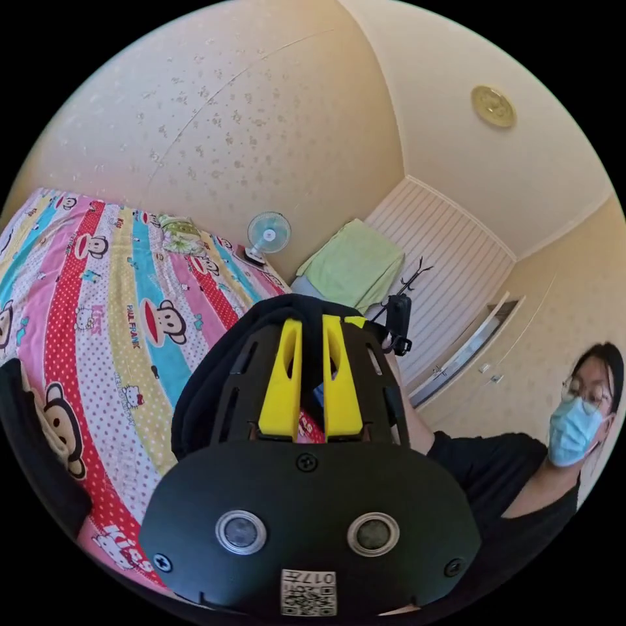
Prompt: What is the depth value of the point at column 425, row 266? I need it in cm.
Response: 218.6 centimeters

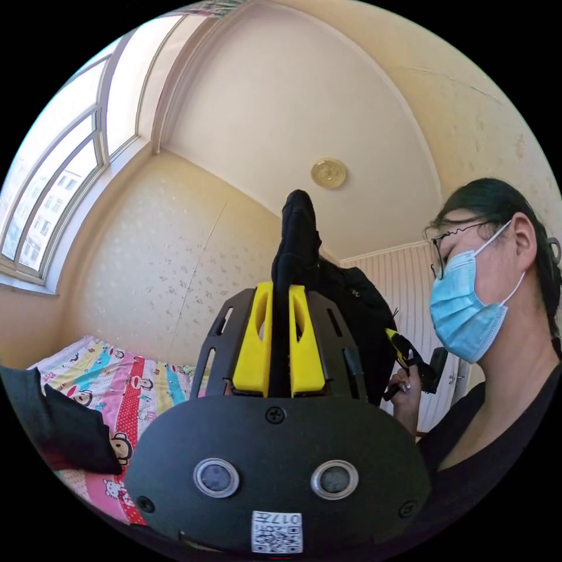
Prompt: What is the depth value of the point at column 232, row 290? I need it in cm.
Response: 199.9 centimeters

